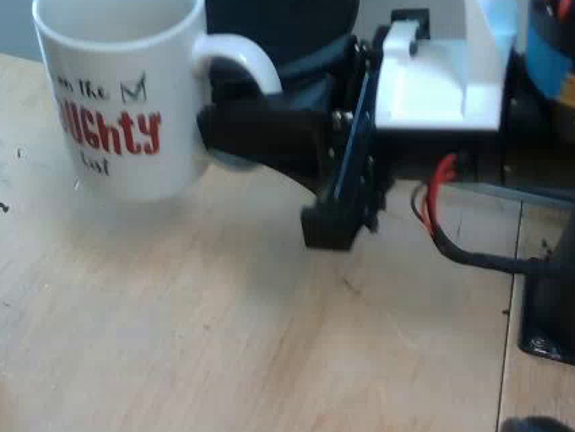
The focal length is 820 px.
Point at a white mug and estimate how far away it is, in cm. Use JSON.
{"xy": [127, 48], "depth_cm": 35.7}
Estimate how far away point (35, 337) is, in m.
0.463
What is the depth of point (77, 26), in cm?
40.8
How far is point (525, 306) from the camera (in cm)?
49.1
